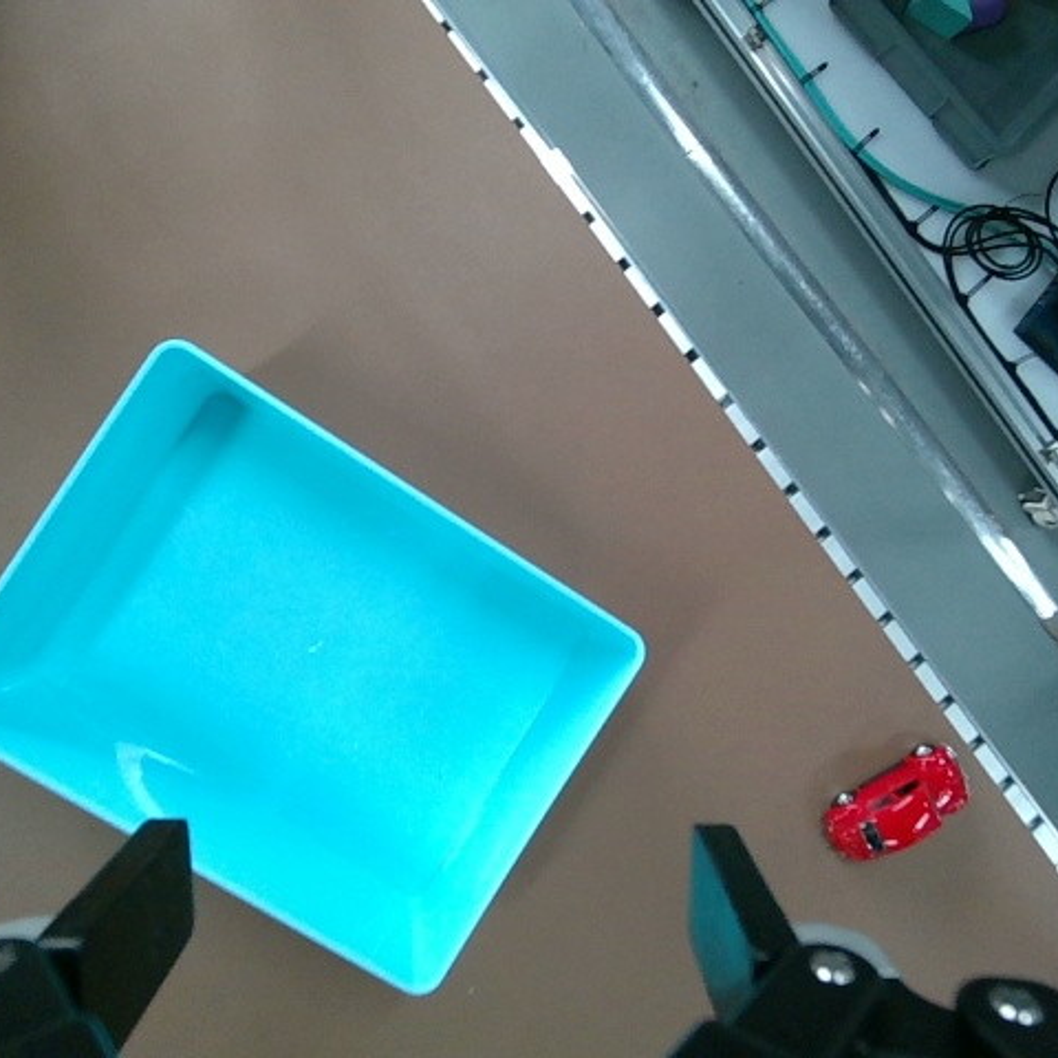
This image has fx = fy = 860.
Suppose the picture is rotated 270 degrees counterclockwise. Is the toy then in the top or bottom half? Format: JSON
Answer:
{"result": "bottom"}
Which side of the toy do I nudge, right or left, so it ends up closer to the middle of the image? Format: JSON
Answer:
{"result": "right"}
